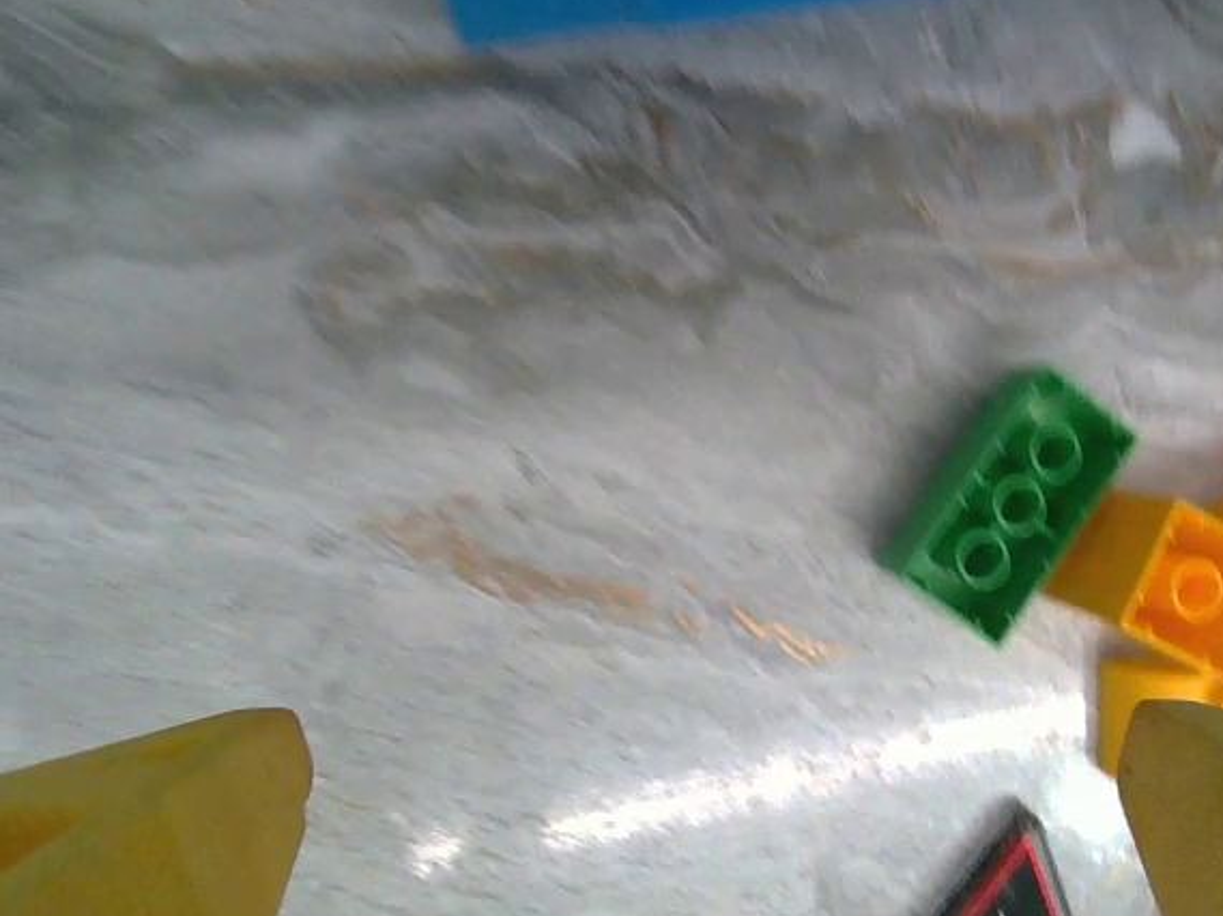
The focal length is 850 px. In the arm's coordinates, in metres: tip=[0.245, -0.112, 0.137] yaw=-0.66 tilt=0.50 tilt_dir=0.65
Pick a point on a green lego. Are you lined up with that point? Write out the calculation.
Green lego: pixel (1013, 502)
Spot straight below the gripper: (643, 588)
Gap right in the image ≈ 0.091 m
Gap up in the image ≈ 0.023 m
Image right, in the arm's axes = (cos(yaw), sin(yaw)) = (cos(-0.66), sin(-0.66)) = (0.790, -0.613)
Image up, in the arm's axes = (-sin(yaw), cos(yaw)) = (0.613, 0.790)
Move = gap right · image right + gap up · image up = 0.091 · (0.790, -0.613) + 0.023 · (0.613, 0.790) = (0.086, -0.038) m
Target = tip + move = (0.245, -0.112) + (0.086, -0.038) = (0.331, -0.150) m
Distance to move = √(0.086² + (-0.038)²) = 0.094 m
Lined up (within 0.02 m)? 0.094 ≥ 0.02, so no
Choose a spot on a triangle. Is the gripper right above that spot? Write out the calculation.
Triangle: pixel (998, 897)
Spot straight below the gripper: (643, 588)
Gap right in the image ≈ 0.094 m
Gap up in the image ≈ -0.084 m
Image right, in the arm's axes = (cos(yaw), sin(yaw)) = (cos(-0.66), sin(-0.66)) = (0.790, -0.613)
Image up, in the arm's axes = (-sin(yaw), cos(yaw)) = (0.613, 0.790)
Move = gap right · image right + gap up · image up = 0.094 · (0.790, -0.613) + (-0.084) · (0.613, 0.790) = (0.023, -0.124) m
Target = tip + move = (0.245, -0.112) + (0.023, -0.124) = (0.268, -0.236) m
Distance to move = √(0.023² + (-0.124)²) = 0.126 m
Lined up (within 0.02 m)? 0.126 ≥ 0.02, so no
